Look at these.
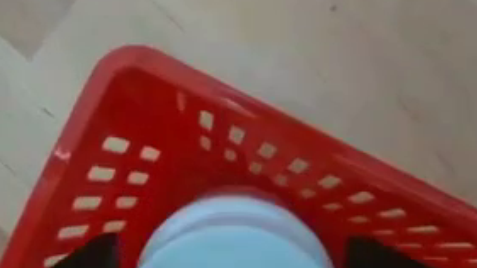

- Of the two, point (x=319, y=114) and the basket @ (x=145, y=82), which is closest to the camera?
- The basket @ (x=145, y=82)
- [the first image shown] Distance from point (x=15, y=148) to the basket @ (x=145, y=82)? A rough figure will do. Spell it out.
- Seven centimetres
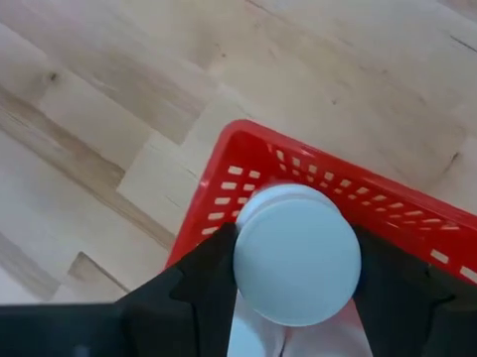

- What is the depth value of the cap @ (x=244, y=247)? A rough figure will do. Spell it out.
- Nine centimetres
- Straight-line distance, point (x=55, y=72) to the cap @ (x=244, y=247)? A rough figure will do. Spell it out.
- Nineteen centimetres
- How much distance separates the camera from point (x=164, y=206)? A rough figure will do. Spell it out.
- Nineteen centimetres
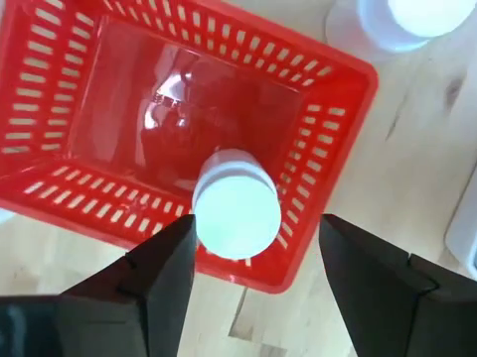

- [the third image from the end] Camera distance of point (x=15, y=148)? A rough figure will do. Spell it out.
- Sixteen centimetres
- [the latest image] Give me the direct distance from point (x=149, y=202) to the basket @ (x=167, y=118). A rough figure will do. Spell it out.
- Five centimetres
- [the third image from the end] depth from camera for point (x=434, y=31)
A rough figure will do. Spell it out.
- Sixteen centimetres
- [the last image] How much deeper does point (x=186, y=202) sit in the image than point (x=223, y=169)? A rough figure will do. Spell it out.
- Six centimetres
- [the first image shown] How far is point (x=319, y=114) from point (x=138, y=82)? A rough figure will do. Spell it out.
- Seven centimetres
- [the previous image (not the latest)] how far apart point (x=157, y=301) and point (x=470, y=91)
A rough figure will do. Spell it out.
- Seventeen centimetres
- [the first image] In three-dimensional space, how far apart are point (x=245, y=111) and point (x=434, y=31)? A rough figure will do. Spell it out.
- Eight centimetres
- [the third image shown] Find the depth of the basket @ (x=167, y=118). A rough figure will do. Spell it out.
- Nineteen centimetres
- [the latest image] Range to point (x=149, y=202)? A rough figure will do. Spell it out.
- Nineteen centimetres
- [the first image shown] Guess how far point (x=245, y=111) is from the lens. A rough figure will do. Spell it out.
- Ten centimetres
